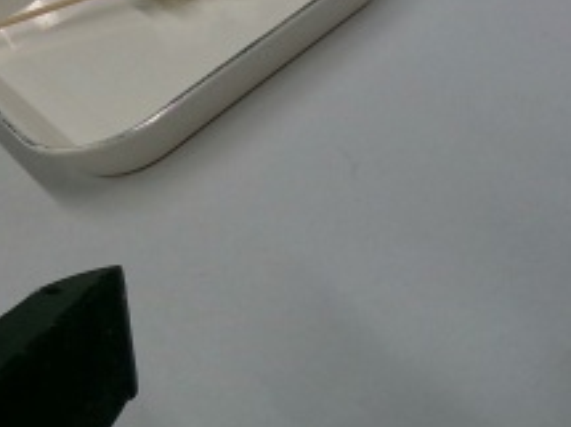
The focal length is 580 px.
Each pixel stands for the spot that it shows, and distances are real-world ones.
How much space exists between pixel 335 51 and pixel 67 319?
0.497ft

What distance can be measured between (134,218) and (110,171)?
19mm

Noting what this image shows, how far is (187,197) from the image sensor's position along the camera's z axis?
17.6 centimetres

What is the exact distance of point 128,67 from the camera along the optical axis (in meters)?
0.22

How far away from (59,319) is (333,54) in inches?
5.97

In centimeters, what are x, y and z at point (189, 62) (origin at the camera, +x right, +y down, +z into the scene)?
(-3.3, -5.4, 21.6)

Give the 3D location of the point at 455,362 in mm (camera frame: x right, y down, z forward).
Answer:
(37, 33, 121)

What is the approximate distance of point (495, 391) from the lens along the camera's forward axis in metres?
0.12

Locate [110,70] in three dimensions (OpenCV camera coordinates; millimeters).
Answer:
(-64, -53, 227)

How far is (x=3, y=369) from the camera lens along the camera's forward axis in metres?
0.07

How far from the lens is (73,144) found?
0.667ft

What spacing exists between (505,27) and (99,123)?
0.14m

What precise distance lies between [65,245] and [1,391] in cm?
11.8

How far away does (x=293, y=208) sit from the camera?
0.16m

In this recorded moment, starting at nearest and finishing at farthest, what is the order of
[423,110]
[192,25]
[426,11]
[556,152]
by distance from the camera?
[556,152] → [423,110] → [426,11] → [192,25]

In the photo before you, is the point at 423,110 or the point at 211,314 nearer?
the point at 211,314

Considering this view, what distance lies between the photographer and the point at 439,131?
16.6 centimetres

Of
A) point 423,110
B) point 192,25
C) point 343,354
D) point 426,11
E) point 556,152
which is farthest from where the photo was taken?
point 192,25

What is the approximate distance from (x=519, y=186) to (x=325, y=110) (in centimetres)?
6.7

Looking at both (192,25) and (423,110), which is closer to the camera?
(423,110)

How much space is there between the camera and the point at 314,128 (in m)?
0.18

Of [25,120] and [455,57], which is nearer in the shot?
[455,57]

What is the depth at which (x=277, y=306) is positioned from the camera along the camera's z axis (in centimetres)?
14.3
